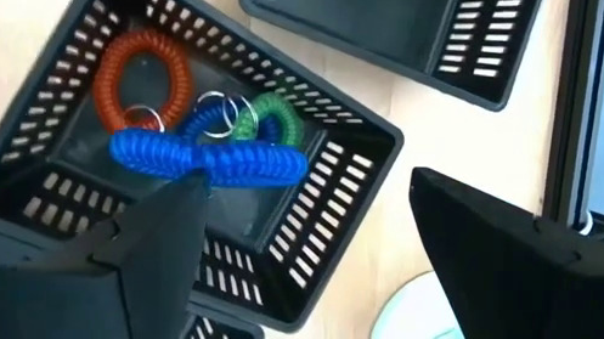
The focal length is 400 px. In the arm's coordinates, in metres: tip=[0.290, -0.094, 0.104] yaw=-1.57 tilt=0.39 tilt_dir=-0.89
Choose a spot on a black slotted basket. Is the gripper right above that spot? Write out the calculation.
Black slotted basket: at (50, 108)
Spot straight below the gripper: (298, 173)
Gap right in the picture ≈ -0.084 m
Gap up in the picture ≈ 0.015 m
Picture right, in the arm's axes = (cos(yaw), sin(yaw)) = (cos(-1.57), sin(-1.57)) = (0.001, -1.000)
Picture up, in the arm's axes = (-sin(yaw), cos(yaw)) = (1.000, 0.001)
Move = gap right × picture right + gap up × picture up = -0.084 × (0.001, -1.000) + 0.015 × (1.000, 0.001) = (0.015, 0.084) m
New position = tip + move = (0.290, -0.094) + (0.015, 0.084) = (0.305, -0.010) m
Distance to move = √(0.015² + 0.084²) = 0.085 m
Lined up (within 0.02 m)? 0.085 ≥ 0.02, so no
